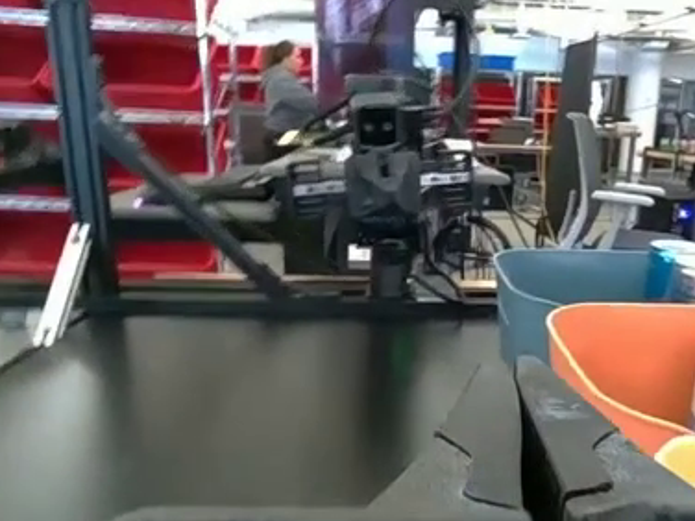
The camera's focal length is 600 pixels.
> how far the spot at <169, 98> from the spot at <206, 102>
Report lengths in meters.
Around 0.133 meters.
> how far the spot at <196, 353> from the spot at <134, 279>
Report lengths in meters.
Around 0.254 meters.
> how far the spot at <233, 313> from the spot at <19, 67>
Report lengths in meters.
Around 2.204 meters.
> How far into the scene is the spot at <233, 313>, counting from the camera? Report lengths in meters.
I'd estimate 0.772 meters.
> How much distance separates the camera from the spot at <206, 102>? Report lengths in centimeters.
It's 243.3 centimeters away.
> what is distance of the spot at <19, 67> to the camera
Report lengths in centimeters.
Maybe 251.7 centimeters.
